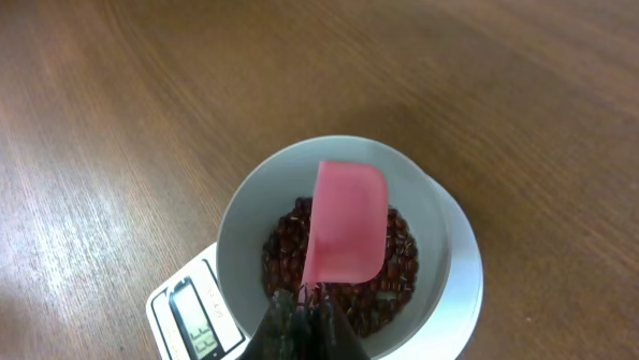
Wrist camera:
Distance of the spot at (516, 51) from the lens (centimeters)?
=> 30.5 cm
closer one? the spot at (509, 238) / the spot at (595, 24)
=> The spot at (509, 238)
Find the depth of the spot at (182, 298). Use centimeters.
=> 24.9 cm
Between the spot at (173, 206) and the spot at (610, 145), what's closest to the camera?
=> The spot at (610, 145)
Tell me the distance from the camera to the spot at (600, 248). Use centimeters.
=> 22.4 cm
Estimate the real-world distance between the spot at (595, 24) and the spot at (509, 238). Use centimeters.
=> 21.1 cm
